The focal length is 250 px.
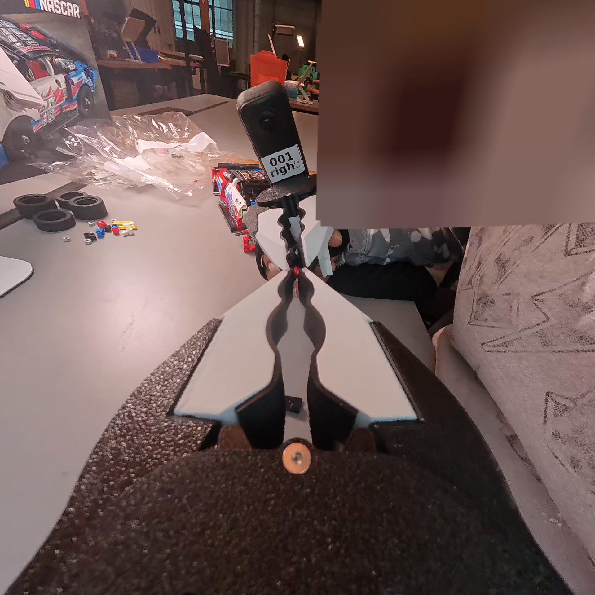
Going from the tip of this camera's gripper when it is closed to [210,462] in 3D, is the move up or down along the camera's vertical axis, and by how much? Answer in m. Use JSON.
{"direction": "down", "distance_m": 0.048}

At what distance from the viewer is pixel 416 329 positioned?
321mm

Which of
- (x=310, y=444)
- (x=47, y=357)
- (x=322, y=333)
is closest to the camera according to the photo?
(x=322, y=333)

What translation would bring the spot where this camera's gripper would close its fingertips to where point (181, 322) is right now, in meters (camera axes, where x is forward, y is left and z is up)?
(0.120, 0.127, -0.042)

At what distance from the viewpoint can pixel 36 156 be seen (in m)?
0.454

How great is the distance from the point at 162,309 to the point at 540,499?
351mm

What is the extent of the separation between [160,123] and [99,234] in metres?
0.383

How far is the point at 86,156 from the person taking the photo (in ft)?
1.554

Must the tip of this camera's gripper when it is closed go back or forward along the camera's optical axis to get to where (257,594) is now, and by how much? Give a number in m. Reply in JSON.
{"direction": "back", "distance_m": 0.116}

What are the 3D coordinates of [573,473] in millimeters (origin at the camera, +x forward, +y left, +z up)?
(140, -155, -99)

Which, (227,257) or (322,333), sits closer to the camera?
(322,333)

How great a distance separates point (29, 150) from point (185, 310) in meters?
0.468

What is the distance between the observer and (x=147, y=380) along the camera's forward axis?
0.072 metres

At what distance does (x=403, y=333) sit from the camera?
312mm

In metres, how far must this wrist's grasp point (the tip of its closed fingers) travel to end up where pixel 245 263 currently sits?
0.234

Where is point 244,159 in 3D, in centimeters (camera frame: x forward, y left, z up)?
(57.0, 12.2, 31.4)

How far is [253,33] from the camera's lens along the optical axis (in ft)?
15.558

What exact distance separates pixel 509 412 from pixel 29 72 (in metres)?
0.775

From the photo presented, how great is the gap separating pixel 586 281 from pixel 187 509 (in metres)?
0.219

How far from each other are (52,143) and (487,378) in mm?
755

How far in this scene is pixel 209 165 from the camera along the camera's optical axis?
1.753ft

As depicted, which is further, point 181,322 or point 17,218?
point 17,218

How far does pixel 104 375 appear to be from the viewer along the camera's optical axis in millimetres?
218

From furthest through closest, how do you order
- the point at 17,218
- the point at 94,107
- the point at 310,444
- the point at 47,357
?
the point at 94,107 → the point at 17,218 → the point at 47,357 → the point at 310,444

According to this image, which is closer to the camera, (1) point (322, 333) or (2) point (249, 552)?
(2) point (249, 552)

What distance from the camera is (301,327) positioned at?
11.58 inches

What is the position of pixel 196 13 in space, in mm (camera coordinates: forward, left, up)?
(4238, 1718, 4817)
